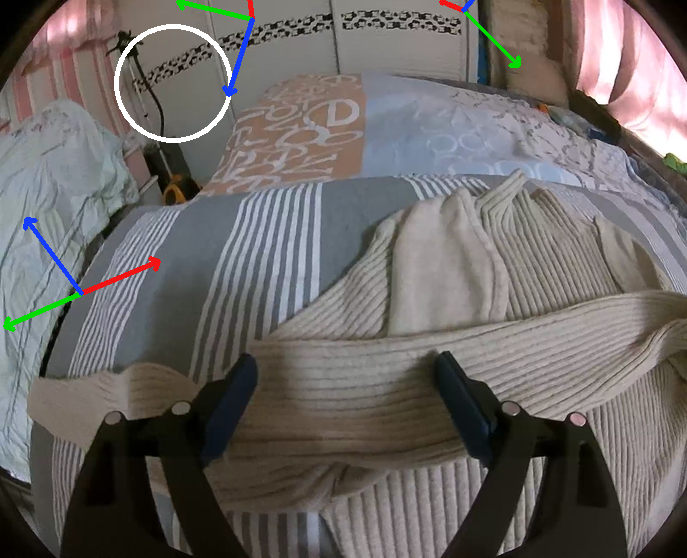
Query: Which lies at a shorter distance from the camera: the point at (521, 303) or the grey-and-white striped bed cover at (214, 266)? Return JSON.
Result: {"value": "point at (521, 303)"}
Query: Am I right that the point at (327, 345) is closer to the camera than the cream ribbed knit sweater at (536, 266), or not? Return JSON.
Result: {"value": true}
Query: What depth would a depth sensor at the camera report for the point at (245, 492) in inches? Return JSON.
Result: {"value_in": 3}
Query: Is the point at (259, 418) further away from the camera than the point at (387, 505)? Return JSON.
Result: {"value": true}
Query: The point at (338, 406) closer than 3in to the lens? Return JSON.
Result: {"value": false}
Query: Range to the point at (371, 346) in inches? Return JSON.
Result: {"value_in": 5}
